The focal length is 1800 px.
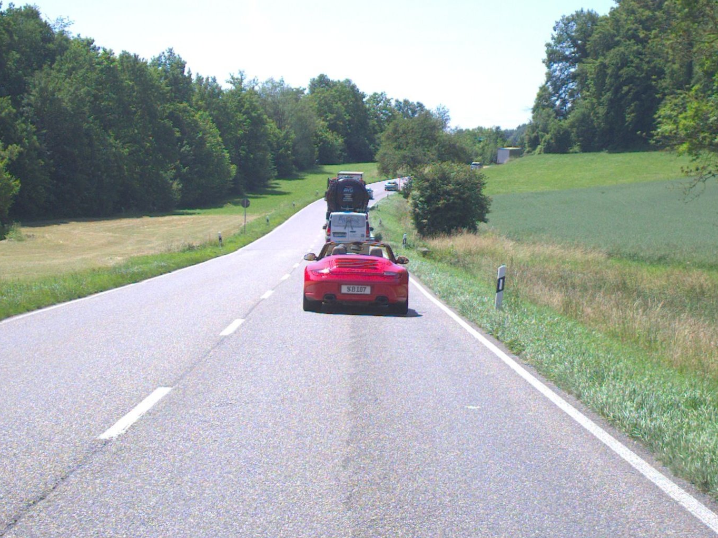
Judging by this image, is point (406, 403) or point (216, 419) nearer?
point (216, 419)

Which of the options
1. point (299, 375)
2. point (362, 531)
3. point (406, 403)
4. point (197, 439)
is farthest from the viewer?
point (299, 375)

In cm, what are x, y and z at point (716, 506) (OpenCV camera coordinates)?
(204, 135, 1030)

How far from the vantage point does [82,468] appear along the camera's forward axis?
11.2 metres

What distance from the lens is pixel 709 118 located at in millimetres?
60064

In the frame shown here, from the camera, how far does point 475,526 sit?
9.30 m

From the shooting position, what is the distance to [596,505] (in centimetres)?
1019

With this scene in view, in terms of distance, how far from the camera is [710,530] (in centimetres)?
940

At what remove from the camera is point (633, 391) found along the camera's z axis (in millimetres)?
15507

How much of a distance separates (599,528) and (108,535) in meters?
2.50

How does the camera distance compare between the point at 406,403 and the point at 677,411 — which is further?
the point at 406,403

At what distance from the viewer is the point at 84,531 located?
29.4 feet

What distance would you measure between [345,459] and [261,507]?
2090mm

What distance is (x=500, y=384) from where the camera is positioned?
717 inches

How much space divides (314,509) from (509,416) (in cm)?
555

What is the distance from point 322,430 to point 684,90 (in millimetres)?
53300

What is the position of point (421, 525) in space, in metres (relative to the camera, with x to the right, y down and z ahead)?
(0.32, 1.31, 9.32)

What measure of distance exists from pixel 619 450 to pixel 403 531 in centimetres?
409

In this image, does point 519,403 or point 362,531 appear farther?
point 519,403

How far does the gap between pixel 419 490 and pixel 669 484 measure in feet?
5.51

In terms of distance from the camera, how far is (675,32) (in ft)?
205

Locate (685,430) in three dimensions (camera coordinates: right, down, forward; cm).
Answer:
(232, 114, 1281)

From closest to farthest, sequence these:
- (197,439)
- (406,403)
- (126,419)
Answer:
(197,439)
(126,419)
(406,403)
